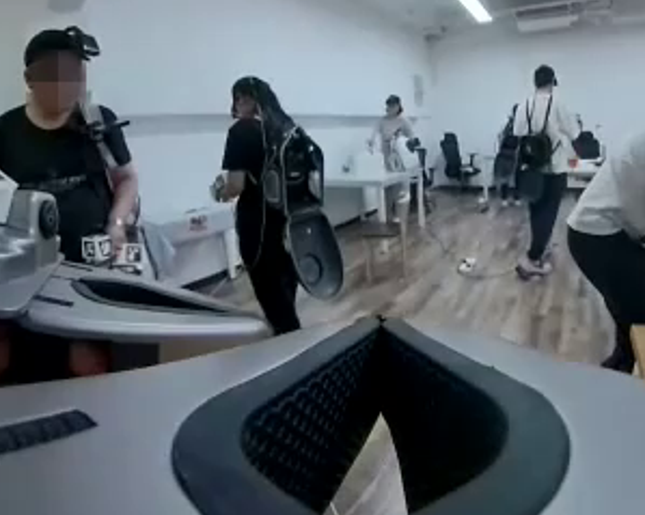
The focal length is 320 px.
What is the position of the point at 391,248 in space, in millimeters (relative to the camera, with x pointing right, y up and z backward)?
(733, 77, -3486)

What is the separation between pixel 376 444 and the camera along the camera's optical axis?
4.375 feet

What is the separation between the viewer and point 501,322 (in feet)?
6.47

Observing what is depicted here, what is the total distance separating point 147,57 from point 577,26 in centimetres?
594.2

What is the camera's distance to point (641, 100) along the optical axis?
3103 millimetres

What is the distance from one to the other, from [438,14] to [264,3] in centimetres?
336.7

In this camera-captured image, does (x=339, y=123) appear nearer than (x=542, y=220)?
No

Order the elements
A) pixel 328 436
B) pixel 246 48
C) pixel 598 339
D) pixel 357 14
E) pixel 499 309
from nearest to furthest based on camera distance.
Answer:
1. pixel 328 436
2. pixel 598 339
3. pixel 499 309
4. pixel 246 48
5. pixel 357 14

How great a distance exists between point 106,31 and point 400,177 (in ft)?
9.54

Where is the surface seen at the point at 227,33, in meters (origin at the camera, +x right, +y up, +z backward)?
(-0.906, 1.852, -2.350)

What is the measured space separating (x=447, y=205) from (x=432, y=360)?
526.9 cm

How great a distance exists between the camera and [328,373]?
0.09 meters

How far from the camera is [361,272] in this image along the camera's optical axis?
300.0cm

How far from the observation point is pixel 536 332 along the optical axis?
1.77 m

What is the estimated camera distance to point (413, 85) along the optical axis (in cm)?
473.6

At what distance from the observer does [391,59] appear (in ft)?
13.65

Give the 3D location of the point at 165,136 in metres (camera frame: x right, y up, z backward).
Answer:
(-1.245, 0.856, -2.328)

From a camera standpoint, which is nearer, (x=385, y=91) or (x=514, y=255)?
(x=514, y=255)

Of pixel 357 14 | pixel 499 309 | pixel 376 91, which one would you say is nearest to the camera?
pixel 499 309

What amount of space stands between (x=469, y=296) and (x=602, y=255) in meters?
1.51

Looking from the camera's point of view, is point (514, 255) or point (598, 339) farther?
point (514, 255)

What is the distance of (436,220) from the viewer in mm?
4246

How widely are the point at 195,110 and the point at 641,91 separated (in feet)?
20.00
